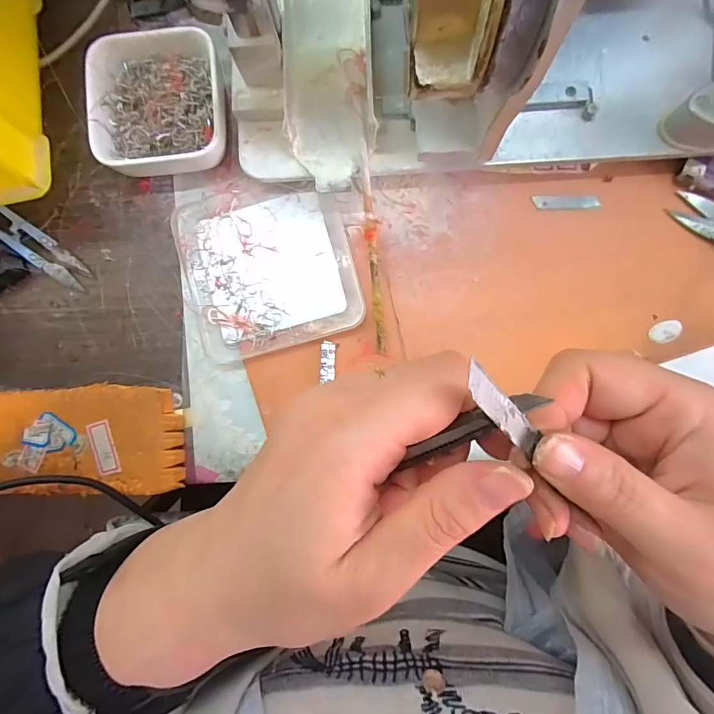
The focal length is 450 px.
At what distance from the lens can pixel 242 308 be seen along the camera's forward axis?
29.1 centimetres

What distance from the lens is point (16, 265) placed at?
0.981 feet

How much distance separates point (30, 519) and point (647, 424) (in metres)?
0.809

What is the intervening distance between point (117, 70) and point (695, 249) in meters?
0.381

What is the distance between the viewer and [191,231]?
0.296 metres

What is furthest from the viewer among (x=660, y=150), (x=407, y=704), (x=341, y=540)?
(x=660, y=150)

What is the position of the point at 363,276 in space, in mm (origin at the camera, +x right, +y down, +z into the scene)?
(4, -53, 290)

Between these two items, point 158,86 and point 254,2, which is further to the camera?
point 158,86

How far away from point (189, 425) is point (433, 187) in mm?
222

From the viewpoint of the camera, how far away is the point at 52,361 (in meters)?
0.304

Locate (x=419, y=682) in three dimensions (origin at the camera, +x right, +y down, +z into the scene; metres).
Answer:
(0.027, 0.143, 0.196)

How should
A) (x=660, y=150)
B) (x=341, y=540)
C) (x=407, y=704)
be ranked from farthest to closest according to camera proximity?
(x=660, y=150) → (x=407, y=704) → (x=341, y=540)

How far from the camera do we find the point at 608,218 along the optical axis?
28.0cm

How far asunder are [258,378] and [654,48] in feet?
1.025

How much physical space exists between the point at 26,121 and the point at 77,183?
42 millimetres

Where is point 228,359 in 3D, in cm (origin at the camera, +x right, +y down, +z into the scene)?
(-8.4, 0.2, 29.2)

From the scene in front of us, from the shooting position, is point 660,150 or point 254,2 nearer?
point 254,2

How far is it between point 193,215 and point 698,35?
326mm

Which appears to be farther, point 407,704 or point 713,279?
point 713,279

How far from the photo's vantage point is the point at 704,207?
0.275 meters

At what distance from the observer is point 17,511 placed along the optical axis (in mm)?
648

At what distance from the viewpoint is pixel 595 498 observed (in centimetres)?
13.7

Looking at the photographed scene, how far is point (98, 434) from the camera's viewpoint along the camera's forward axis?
0.286 metres
